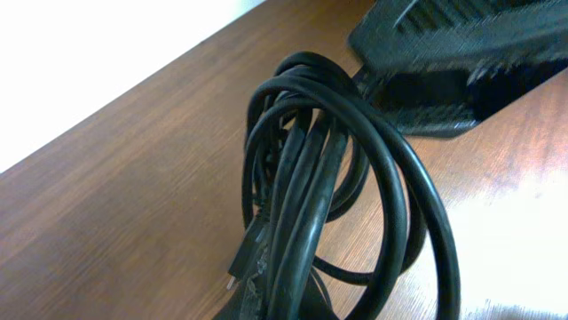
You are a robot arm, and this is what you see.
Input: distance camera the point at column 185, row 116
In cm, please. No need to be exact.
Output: 51 cm
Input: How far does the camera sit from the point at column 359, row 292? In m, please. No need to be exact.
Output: 0.34 m
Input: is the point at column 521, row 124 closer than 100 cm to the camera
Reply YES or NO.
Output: YES
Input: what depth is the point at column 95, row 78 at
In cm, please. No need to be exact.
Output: 49 cm
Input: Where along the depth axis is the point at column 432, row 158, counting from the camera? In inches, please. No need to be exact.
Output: 18 in
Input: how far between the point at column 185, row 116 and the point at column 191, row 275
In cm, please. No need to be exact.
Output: 27 cm
